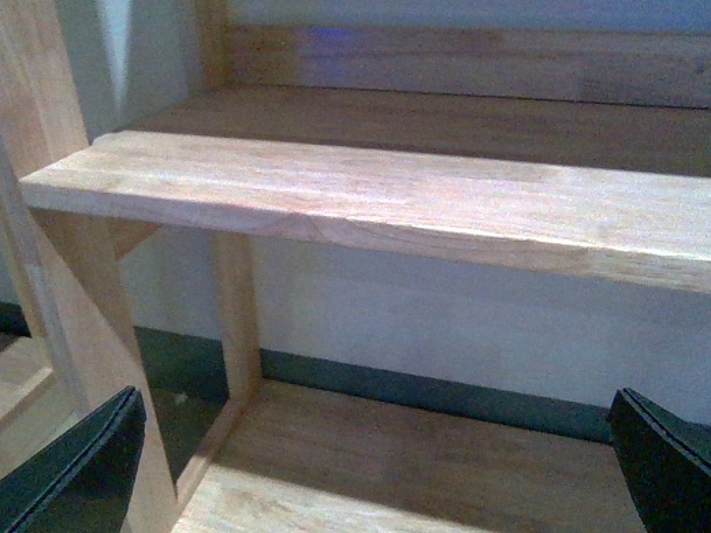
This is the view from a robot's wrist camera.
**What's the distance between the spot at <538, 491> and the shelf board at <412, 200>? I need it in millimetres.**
470

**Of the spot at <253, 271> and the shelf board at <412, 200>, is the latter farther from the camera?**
no

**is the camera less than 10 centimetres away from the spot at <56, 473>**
yes

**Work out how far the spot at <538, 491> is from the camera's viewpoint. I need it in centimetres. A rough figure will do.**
62

